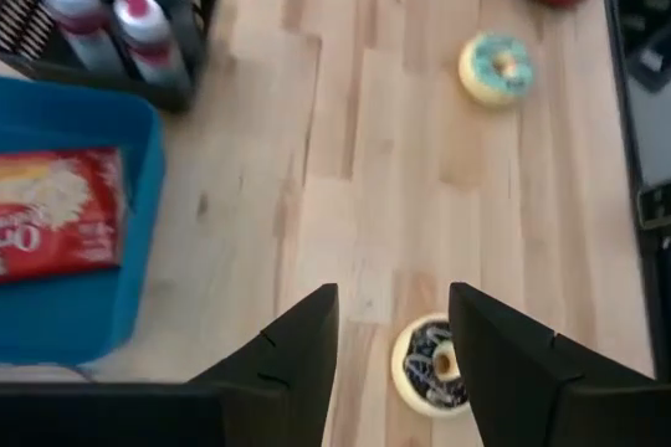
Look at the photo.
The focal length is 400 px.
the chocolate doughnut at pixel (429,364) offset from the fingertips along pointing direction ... 16.8 centimeters
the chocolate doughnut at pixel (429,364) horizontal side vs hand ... right
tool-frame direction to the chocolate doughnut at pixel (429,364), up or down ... down
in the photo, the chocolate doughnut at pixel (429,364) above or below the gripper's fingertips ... below
